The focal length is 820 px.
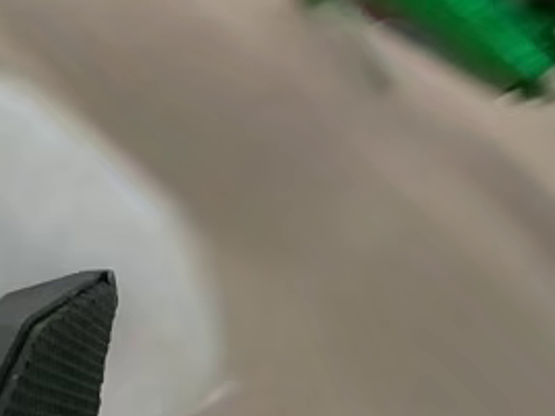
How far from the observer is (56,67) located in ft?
0.90

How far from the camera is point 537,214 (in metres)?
0.40

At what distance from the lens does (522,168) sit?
1.425ft

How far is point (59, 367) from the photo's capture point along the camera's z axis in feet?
0.27

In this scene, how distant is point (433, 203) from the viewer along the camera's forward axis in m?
0.35

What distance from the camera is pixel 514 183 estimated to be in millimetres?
413
